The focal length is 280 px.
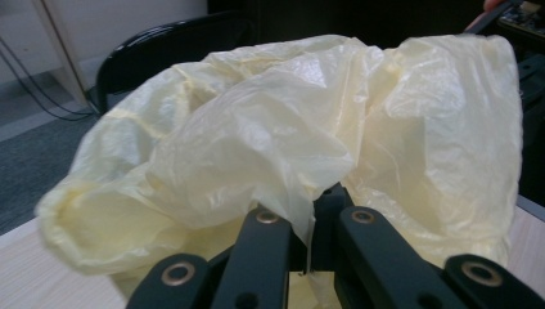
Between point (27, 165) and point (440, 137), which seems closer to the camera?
point (440, 137)

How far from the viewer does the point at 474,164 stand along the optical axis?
106 mm

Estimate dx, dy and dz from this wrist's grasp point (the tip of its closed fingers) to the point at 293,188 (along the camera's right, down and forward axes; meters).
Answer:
(-0.003, 0.003, -0.029)

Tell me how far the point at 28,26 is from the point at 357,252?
1516 millimetres

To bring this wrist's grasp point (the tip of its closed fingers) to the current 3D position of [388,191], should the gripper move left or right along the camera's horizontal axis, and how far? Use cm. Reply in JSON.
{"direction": "right", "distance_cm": 3.3}

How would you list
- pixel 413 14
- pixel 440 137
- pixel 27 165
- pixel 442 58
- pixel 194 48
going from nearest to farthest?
1. pixel 440 137
2. pixel 442 58
3. pixel 194 48
4. pixel 413 14
5. pixel 27 165

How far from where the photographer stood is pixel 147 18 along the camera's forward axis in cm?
141.6

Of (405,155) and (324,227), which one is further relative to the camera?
(405,155)

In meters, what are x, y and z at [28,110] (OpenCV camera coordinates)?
(-1.215, -0.222, 1.379)

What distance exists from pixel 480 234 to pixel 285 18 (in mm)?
1243

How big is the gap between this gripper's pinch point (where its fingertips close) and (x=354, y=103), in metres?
0.038

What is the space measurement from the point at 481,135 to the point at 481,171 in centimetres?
1.7

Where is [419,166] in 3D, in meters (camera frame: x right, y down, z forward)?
(0.053, 0.004, 0.101)

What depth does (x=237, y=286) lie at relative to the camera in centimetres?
5.2

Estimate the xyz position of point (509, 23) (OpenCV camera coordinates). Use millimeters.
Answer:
(145, -80, 170)

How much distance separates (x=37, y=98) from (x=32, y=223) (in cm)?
143.3

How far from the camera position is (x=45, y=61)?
119.8 cm

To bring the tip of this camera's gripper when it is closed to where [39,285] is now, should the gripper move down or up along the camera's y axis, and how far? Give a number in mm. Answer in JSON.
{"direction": "down", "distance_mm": 149}

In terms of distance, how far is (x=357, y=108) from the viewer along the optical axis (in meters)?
0.114

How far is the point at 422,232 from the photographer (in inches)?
3.70

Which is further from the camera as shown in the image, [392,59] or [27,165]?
[27,165]

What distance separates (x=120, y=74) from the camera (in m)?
0.612

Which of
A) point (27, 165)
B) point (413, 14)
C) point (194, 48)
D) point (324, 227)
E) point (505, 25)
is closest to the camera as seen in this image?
point (324, 227)

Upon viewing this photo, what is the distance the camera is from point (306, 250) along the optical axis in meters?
0.083

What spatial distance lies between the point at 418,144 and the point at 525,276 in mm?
504

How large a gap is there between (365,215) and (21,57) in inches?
60.76

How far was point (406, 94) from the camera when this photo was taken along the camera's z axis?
118mm
